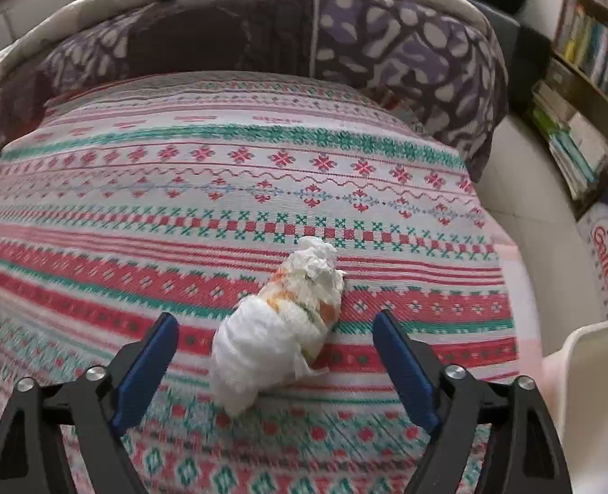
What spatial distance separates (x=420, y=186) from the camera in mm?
183

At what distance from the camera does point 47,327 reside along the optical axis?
0.382 feet

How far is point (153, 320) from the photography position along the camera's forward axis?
128 mm

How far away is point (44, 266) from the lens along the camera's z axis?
13.6 cm

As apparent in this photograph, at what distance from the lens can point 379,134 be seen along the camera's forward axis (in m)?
0.207

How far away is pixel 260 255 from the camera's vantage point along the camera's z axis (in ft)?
0.489

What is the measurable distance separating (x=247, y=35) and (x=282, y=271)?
1.019 ft

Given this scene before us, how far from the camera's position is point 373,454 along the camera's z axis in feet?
0.328

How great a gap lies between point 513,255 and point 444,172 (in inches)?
3.29

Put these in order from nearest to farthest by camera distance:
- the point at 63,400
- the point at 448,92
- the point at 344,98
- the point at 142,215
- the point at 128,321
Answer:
the point at 63,400 → the point at 128,321 → the point at 142,215 → the point at 344,98 → the point at 448,92

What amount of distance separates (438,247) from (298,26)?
0.296 meters

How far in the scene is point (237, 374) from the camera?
0.333 ft

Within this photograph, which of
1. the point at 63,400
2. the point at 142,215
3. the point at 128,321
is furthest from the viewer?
the point at 142,215

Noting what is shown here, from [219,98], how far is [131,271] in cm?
18.0

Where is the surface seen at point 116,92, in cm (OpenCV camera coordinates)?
(-23.2, -19.8, 25.2)

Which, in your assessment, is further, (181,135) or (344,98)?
(344,98)

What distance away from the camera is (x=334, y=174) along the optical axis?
0.182 metres

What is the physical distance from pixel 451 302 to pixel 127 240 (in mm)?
197

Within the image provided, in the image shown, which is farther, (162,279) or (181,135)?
(181,135)

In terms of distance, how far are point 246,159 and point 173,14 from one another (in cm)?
29.8

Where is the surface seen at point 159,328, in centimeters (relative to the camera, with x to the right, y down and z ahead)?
(-5.4, 3.1, 9.2)

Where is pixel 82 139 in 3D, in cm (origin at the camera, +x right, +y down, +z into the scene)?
(-21.5, -10.7, 19.5)

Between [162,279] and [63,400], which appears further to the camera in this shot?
[162,279]
